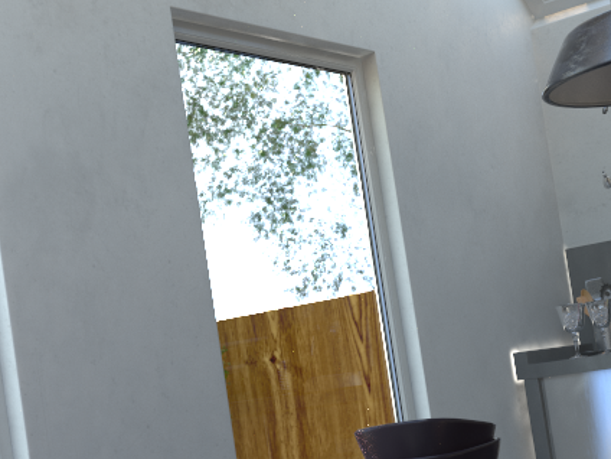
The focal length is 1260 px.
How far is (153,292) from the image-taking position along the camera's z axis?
10.3 ft

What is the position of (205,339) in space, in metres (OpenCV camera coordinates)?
(-0.26, 0.29, 3.26)

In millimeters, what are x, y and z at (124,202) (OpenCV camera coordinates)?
(-448, -64, 3121)

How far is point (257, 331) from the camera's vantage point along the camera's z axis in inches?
140

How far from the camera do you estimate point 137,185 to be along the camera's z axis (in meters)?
3.17

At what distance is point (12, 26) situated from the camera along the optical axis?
2943 millimetres

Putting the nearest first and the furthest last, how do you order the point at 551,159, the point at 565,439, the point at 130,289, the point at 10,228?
the point at 10,228 → the point at 130,289 → the point at 565,439 → the point at 551,159

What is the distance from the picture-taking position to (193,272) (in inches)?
129

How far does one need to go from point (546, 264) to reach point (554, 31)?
931 millimetres

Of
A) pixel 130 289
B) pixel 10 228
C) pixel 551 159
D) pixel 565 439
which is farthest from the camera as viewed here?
pixel 551 159

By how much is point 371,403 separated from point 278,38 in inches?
45.2

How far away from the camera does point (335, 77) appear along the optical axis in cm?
412

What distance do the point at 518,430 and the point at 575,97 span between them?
2.31 meters

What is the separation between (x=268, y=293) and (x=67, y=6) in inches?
39.8

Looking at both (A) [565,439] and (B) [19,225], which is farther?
(A) [565,439]

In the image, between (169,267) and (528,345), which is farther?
(528,345)

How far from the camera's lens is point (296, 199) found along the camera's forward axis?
382 cm

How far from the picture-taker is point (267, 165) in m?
3.74

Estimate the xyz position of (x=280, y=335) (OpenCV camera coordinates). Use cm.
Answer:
(-8, 31, 363)

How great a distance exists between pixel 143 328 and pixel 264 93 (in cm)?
100

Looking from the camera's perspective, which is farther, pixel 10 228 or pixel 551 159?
pixel 551 159

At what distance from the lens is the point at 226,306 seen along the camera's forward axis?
347 cm

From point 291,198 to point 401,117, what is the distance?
63 cm
